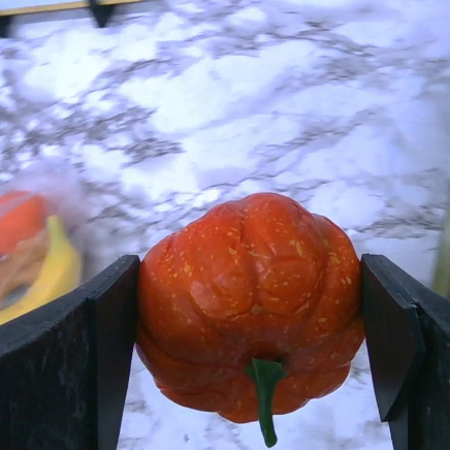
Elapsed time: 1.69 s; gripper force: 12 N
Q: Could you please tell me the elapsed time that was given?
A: 1.69 s
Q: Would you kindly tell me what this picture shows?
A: The picture shows a shiny orange-red pumpkin with a green stem between two dark gripper fingers, over a white and grey marble-patterned surface.
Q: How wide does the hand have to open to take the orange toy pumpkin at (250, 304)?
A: 63 mm
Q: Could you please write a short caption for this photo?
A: A robot gripper holds an orange pumpkin above a marbled surface.
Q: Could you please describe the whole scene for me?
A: A glossy orange-red pumpkin with a green stem sits between the dark fingers of a gripper. Beneath it is a white surface with grey marble-like veins. On the left are some blurry items, including something yellow and something orange-red, partly out of view.
